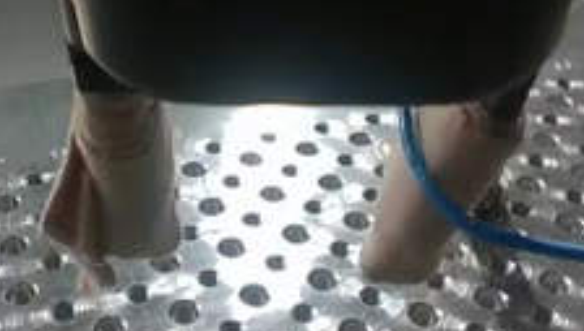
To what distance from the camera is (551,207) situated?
252 millimetres

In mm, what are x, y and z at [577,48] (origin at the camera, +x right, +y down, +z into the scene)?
(117, -48, 339)

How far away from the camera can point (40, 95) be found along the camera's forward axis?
289 millimetres

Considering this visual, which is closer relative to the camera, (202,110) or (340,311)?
(340,311)

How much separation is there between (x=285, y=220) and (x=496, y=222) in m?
0.063

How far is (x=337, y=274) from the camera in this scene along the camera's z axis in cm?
22.3

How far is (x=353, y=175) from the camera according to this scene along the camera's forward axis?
0.853 feet

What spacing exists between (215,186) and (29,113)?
0.079m

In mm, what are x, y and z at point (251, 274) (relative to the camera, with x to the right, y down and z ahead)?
(-11, 31, 221)

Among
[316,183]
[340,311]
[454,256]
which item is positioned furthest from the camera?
[316,183]

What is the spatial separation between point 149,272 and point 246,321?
0.032 m

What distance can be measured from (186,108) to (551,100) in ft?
0.449

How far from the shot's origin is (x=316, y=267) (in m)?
0.225

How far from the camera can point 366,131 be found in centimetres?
28.2

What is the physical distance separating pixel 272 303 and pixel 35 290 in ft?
0.212

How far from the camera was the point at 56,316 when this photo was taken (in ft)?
0.666

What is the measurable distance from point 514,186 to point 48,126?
0.158 meters

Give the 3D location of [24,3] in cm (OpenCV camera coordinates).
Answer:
(-65.4, -39.6, 191.2)

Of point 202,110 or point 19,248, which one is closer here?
point 19,248

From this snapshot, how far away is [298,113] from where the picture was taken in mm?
289

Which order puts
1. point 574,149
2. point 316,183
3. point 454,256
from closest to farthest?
point 454,256 → point 316,183 → point 574,149

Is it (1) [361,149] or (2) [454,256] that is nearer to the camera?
(2) [454,256]

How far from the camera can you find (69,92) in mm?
291
